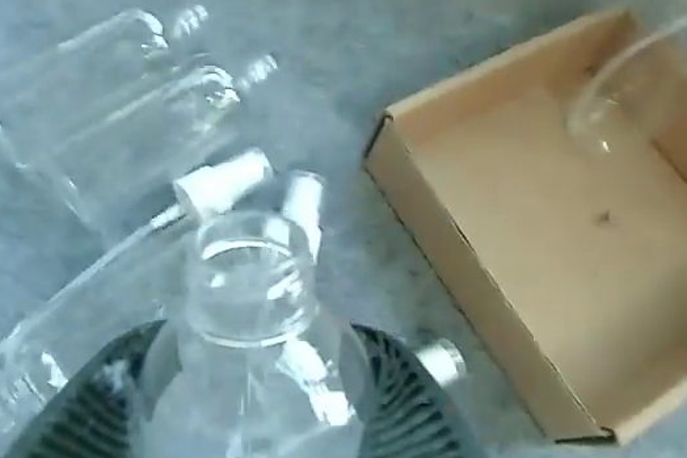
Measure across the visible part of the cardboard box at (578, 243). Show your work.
Physical span ≈ 15.7 cm
Endpoints: (485, 63), (667, 414)
Apparent span = √((667 - 485)² + (414 - 63)²) = 395 px
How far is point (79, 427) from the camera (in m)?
0.090
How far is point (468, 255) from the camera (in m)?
0.236
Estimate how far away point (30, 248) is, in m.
0.252
